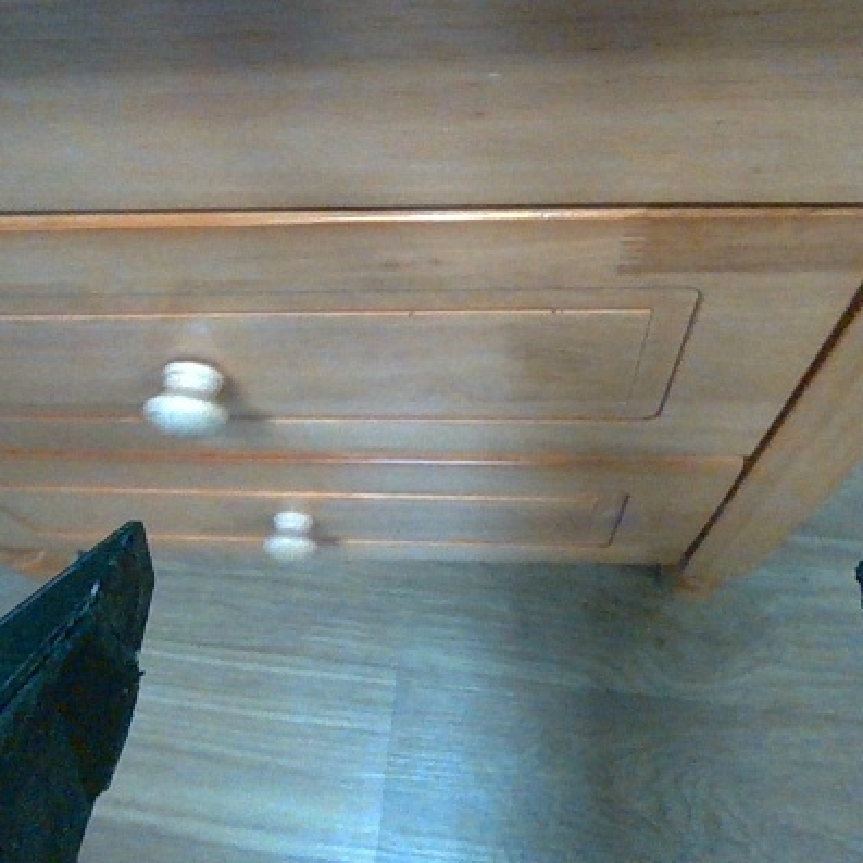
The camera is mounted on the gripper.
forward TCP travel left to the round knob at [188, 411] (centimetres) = 13.3
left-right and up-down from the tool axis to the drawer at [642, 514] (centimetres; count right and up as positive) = [8.8, -17.7]
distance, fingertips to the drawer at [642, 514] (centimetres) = 28.9
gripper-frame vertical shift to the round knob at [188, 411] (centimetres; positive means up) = -7.1
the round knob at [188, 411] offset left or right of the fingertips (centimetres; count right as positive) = -7.5
